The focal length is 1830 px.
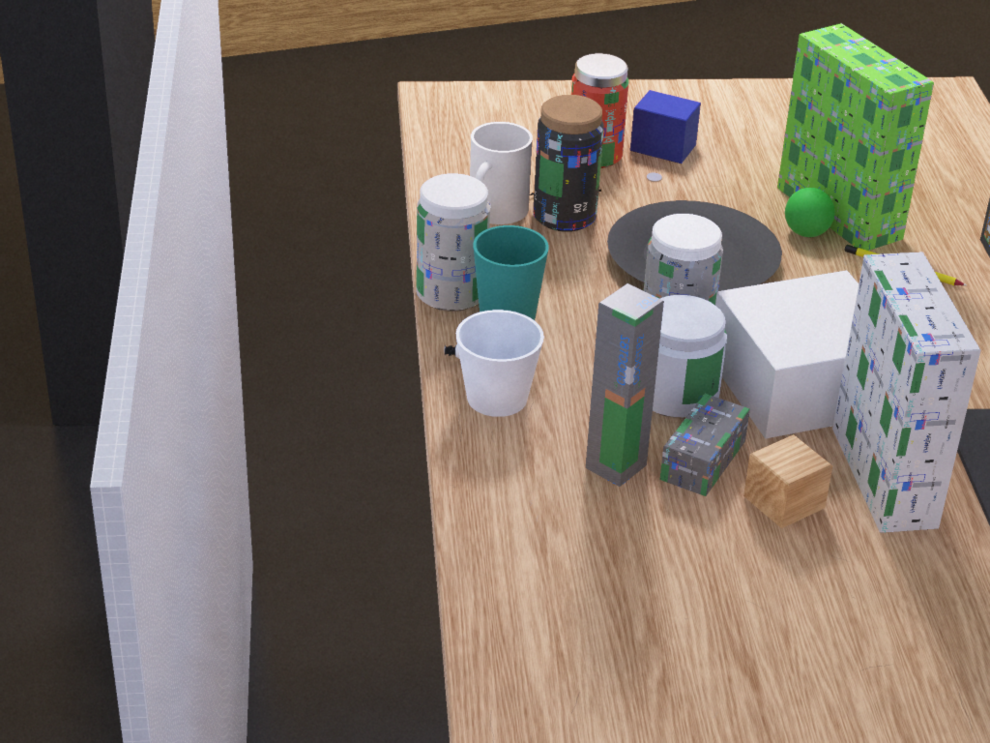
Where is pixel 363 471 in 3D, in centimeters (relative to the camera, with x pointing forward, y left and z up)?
(307.6, 22.1, -16.8)

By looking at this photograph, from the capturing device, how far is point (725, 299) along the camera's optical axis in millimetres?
1854

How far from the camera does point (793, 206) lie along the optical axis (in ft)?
6.843

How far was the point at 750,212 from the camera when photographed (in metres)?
2.154

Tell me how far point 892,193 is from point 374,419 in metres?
1.336

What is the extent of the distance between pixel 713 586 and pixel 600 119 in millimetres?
625

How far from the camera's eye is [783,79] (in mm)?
2424

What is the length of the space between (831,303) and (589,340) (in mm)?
257

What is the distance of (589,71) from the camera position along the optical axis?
215.7cm

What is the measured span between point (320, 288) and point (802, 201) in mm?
1582

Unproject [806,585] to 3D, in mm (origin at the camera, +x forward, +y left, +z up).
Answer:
(1645, -280, -192)

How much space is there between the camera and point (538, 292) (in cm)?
189.8

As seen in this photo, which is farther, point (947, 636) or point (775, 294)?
point (775, 294)

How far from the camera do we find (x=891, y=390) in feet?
5.416

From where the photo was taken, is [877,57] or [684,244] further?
[877,57]

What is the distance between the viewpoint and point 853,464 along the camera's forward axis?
177.0cm

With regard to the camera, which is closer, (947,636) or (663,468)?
(947,636)

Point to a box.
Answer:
[904,391]
